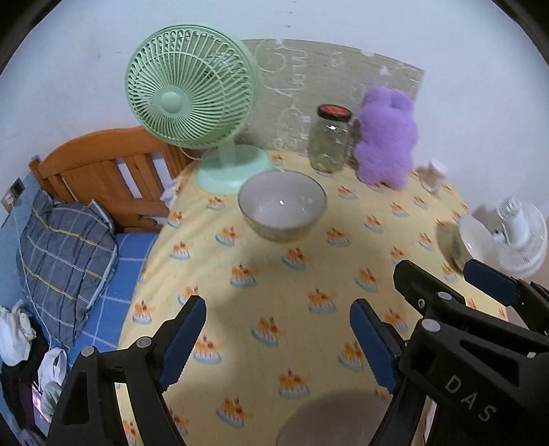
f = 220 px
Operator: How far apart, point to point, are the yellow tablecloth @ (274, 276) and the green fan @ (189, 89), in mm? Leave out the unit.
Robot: 277
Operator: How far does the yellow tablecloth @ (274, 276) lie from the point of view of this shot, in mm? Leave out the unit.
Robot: 298
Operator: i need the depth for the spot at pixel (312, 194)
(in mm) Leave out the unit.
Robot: 328
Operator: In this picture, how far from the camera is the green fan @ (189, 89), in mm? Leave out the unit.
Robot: 219
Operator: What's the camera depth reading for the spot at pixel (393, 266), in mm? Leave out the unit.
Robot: 305
